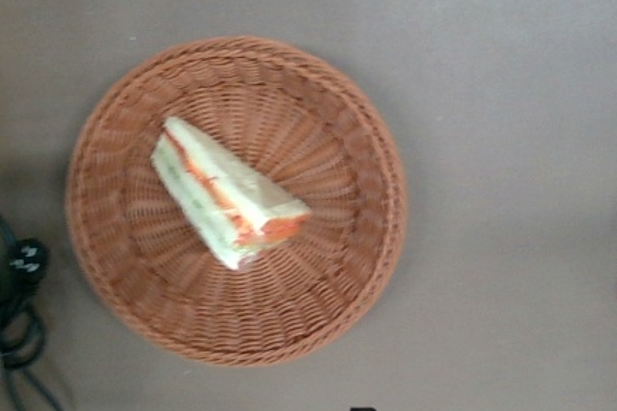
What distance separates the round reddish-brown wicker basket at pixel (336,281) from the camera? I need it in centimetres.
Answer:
51.4 centimetres
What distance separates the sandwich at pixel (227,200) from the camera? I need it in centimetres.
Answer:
44.6 centimetres
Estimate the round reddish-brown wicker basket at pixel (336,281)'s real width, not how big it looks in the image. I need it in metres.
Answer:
0.298 metres
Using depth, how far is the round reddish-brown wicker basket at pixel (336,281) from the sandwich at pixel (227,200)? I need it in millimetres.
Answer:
139 millimetres
